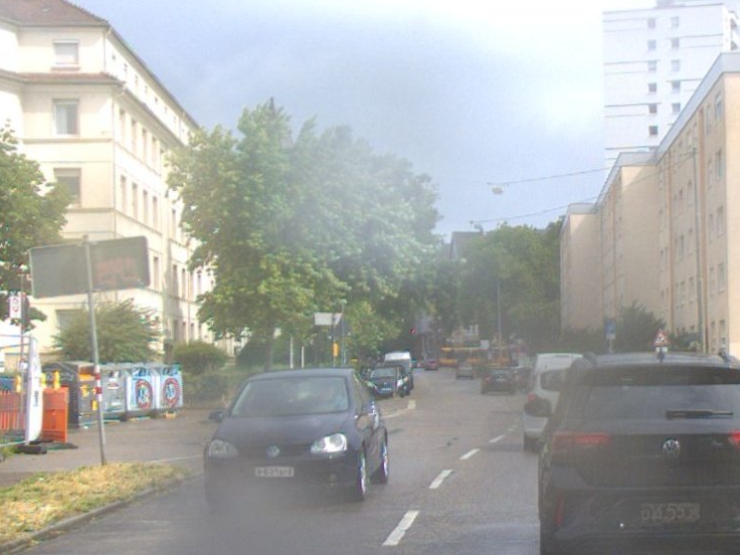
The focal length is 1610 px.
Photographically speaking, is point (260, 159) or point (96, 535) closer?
point (96, 535)

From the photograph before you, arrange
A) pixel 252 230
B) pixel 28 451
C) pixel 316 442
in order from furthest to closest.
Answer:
pixel 252 230
pixel 28 451
pixel 316 442

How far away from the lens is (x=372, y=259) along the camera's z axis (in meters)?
62.2

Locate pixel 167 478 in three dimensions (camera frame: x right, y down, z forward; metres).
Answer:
(-2.68, 2.57, 21.78)

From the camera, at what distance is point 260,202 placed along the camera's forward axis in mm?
60287

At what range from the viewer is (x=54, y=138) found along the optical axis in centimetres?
7426

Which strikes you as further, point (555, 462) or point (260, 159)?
point (260, 159)

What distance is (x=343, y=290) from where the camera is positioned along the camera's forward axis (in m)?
63.3

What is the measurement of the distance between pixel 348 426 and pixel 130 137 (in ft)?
205

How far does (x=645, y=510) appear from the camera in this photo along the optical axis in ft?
33.1

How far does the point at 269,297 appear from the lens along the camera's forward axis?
6003 cm

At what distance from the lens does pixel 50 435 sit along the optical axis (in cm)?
3277

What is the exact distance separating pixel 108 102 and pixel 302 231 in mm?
18253

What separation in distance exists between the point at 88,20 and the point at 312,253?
2060 centimetres

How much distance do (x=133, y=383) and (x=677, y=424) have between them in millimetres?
39627

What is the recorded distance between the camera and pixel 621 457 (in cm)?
1026

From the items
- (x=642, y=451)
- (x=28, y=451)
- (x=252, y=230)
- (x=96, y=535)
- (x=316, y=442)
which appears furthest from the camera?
(x=252, y=230)

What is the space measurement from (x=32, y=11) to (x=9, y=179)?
31.9 metres

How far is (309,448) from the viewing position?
17.9m

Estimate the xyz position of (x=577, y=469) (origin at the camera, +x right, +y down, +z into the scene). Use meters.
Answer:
(1.34, 1.19, 10.32)

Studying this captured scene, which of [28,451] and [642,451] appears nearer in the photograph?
[642,451]

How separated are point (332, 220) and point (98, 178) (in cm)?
1835

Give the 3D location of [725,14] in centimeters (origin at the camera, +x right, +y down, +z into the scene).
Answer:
(246, -173, 1100)
